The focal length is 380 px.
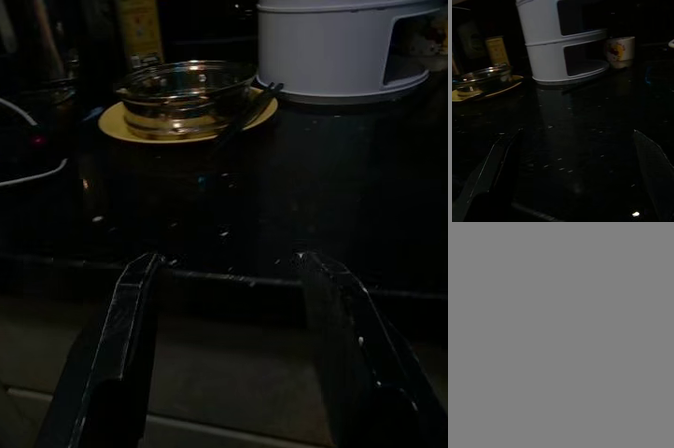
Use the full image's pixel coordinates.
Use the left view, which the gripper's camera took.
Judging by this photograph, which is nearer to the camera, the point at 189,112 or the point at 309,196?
the point at 309,196

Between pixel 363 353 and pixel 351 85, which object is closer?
pixel 363 353

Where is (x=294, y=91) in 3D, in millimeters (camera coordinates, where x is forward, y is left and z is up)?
(520, -95, 181)

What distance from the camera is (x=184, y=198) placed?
0.329 metres

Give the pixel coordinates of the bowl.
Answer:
(185, 93)

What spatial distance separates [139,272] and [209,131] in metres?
0.350

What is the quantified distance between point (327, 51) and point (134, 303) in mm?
481

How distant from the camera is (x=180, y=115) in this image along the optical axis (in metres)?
0.410

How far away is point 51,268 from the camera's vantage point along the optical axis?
0.878 ft

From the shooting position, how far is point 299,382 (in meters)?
0.326

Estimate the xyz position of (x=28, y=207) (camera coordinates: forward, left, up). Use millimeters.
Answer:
(333, 176, 15)

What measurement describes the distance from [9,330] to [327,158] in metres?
0.367

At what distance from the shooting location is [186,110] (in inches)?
15.99

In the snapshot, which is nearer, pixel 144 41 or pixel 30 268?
pixel 30 268

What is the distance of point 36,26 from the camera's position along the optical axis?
0.503 metres

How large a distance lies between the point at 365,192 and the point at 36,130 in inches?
13.67

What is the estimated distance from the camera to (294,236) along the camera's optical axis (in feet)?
0.896

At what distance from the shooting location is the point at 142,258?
99 mm
